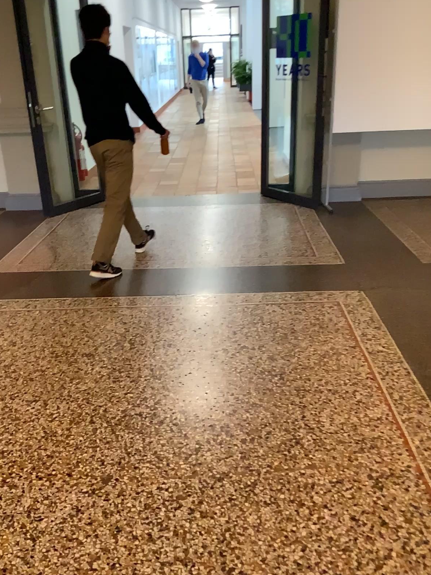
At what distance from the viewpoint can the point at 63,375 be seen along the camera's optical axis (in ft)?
9.61

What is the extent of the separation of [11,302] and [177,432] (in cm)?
193

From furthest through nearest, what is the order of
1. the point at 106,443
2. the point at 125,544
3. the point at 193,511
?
the point at 106,443 → the point at 193,511 → the point at 125,544

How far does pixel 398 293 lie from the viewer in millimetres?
3814

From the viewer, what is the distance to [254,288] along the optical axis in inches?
156

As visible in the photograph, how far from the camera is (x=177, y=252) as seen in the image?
184 inches

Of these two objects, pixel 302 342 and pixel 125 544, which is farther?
pixel 302 342

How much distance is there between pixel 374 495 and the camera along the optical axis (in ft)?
6.80

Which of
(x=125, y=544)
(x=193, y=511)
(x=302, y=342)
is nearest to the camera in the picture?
(x=125, y=544)

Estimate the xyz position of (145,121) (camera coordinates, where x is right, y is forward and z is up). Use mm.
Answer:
(-494, 4052, 1159)

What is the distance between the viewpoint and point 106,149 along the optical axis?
13.3ft

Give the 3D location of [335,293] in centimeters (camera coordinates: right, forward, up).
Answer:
(79, 383, -4)

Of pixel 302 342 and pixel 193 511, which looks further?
pixel 302 342

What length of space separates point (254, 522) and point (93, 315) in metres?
1.98

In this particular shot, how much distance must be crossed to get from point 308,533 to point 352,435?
59cm

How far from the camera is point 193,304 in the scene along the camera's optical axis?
12.2 feet

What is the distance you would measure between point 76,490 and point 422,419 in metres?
1.46

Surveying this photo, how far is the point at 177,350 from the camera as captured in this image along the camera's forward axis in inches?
124

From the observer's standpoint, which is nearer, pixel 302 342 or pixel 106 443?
pixel 106 443

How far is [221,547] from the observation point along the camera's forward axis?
6.12 feet

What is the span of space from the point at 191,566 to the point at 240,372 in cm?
121

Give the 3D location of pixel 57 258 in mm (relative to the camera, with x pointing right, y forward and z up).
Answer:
(-1286, 4697, 238)

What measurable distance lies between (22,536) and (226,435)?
2.91 ft
